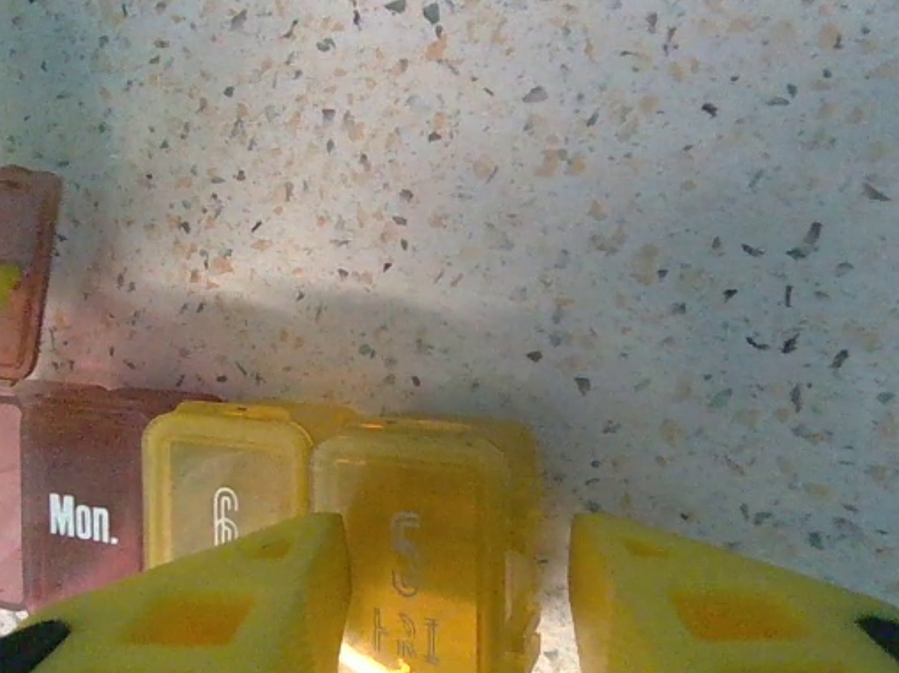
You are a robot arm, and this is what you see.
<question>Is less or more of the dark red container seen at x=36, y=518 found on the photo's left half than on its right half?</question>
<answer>More</answer>
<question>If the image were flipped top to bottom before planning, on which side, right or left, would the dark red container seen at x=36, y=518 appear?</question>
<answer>Left</answer>
